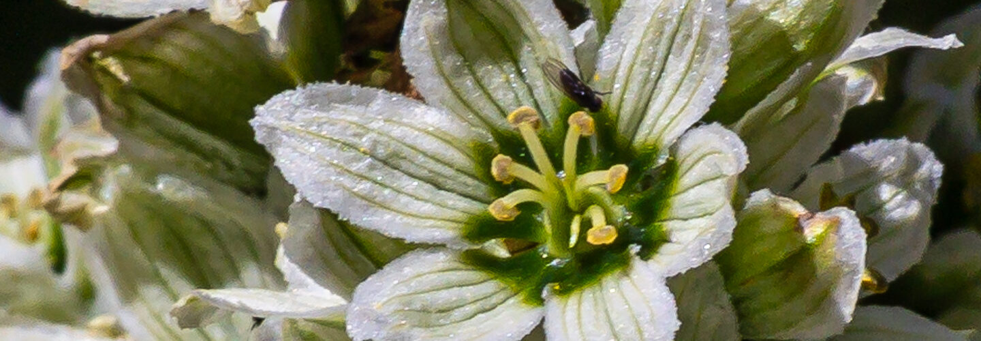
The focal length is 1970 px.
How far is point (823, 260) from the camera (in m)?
0.103
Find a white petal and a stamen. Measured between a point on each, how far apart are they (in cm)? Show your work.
White petal: pixel (377, 160), depth ≈ 10.8 cm
Stamen: pixel (532, 138), depth ≈ 11.0 cm
Gap across the image ≈ 0.9 cm
Depth gap = 11.0 - 10.8 = 0.2 cm
Straight-line distance = √(gap across the image² + depth gap²) = √(0.9² + 0.2²) = 0.9 cm
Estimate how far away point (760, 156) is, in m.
0.109
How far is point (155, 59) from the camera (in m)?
0.120
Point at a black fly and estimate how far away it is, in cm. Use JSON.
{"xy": [572, 84], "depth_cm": 10.7}
